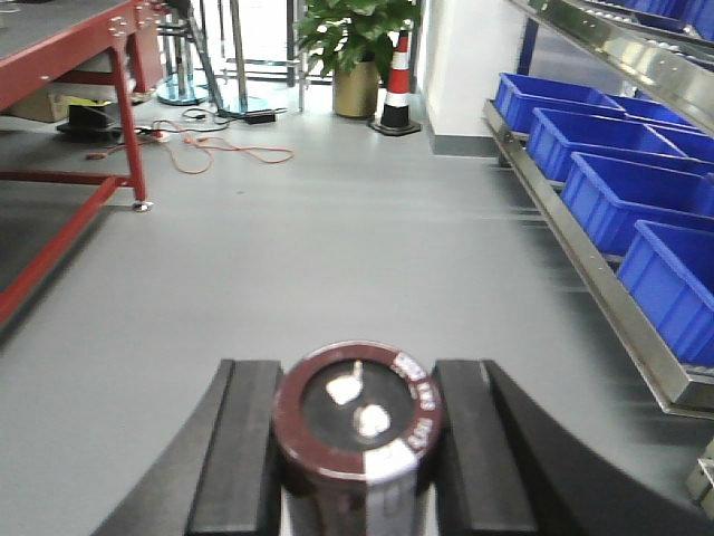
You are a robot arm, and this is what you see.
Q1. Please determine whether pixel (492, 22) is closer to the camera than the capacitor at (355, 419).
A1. No.

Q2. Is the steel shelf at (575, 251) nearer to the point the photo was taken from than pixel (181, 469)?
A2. No.

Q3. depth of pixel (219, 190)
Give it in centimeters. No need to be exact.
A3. About 244 centimeters.

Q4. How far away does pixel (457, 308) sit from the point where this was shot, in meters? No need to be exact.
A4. About 1.84 meters.

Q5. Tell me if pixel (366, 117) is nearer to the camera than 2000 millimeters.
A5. No.

